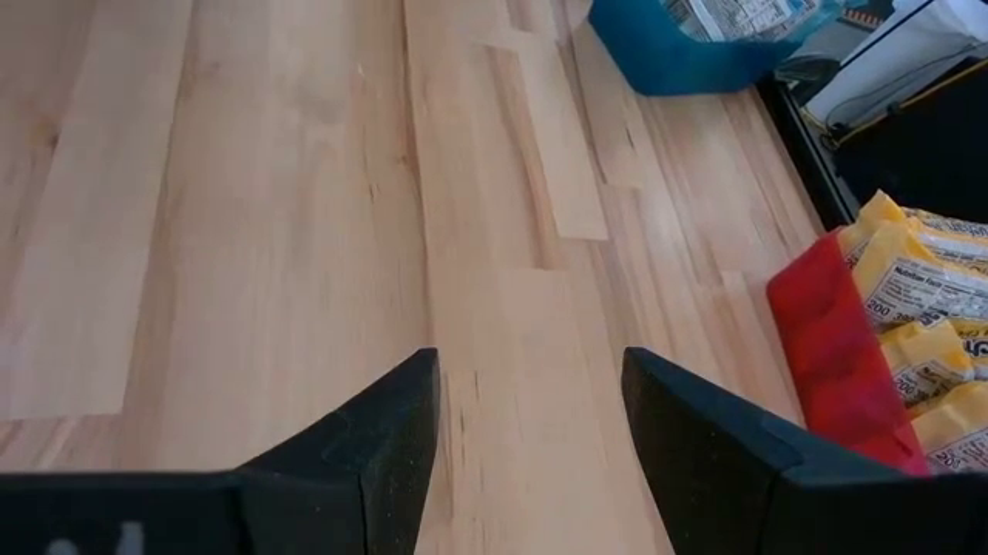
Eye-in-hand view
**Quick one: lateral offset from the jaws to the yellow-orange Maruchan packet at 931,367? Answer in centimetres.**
24.3 centimetres right to line up with the yellow-orange Maruchan packet at 931,367.

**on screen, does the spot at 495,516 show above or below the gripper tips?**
The spot at 495,516 appears below the gripper tips in the photo.

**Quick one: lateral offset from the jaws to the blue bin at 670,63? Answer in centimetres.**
14.3 centimetres right to line up with the blue bin at 670,63.

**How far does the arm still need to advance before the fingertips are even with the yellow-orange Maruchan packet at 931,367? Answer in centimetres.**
That'd be 15.4 centimetres.

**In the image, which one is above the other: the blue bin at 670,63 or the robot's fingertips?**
The blue bin at 670,63 appears above the robot's fingertips in the image.

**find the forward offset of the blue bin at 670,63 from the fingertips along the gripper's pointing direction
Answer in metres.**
Estimated 0.365 metres.

